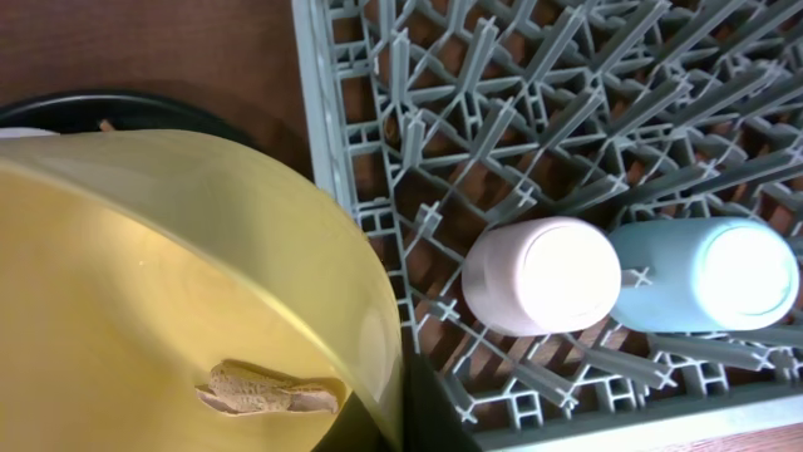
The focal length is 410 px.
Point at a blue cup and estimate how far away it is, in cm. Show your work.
Position in the image: (703, 273)
Edges: (702, 219), (705, 332)
Apparent size = √((705 - 702)² + (332 - 219)²) = 113 px
Actual size ≈ 6.2 cm
Distance from the camera = focal length · actual size / apparent size = 410 · 6.2 / 113 = 22.5 cm
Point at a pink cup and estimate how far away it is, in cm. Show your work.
Position in the image: (541, 276)
Edges: (533, 220), (549, 333)
Apparent size = √((549 - 533)² + (333 - 220)²) = 114 px
Actual size ≈ 5.7 cm
Distance from the camera = focal length · actual size / apparent size = 410 · 5.7 / 114 = 20.5 cm
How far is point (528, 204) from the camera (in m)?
0.227
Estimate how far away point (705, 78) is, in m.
0.299
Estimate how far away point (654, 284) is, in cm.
22.8
